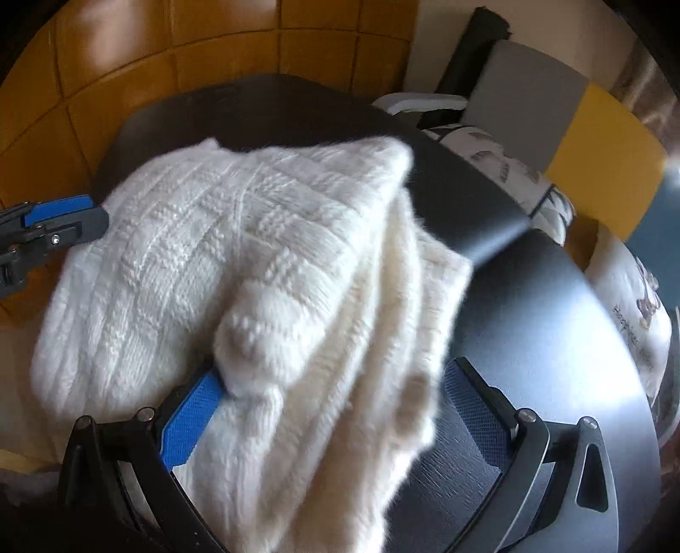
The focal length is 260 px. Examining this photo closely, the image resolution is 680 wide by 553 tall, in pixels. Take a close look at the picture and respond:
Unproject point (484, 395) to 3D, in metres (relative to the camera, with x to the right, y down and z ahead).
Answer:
(0.054, 0.039, 0.078)

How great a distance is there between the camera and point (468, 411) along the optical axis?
87mm

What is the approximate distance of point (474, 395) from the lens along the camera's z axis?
83mm

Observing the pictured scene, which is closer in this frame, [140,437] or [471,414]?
[140,437]

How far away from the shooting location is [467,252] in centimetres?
24.0

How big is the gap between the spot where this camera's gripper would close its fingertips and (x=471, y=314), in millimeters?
135

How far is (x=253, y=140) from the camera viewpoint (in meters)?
0.35

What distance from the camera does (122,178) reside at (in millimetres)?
300

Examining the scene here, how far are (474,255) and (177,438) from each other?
27.4 cm

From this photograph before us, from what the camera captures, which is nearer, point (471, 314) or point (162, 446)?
point (162, 446)

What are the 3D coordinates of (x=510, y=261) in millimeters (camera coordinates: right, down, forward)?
(194, -30, 245)

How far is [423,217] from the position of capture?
0.26 metres

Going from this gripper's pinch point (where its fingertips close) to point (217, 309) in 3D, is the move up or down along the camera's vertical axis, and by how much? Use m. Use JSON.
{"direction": "up", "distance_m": 0.027}

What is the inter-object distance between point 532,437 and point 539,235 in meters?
0.35

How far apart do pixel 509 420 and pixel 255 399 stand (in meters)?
0.10

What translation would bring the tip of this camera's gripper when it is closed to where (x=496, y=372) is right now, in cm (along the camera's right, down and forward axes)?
(12.6, 3.0, 4.4)

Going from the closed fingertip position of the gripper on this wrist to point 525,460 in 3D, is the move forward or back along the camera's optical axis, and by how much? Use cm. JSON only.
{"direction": "back", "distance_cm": 8.5}

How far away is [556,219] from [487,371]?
0.63 m

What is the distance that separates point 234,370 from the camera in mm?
93

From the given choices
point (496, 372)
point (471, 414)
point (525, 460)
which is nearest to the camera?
point (525, 460)

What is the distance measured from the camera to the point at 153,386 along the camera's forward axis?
102mm

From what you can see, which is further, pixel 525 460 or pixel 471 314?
pixel 471 314

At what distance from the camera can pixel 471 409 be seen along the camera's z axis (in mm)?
84

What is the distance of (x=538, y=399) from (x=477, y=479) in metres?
0.09

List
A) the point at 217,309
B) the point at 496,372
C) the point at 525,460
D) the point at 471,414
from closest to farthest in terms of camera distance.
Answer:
the point at 525,460 < the point at 471,414 < the point at 217,309 < the point at 496,372

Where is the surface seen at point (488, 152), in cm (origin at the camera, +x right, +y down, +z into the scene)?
(42.8, -38.1, 57.7)
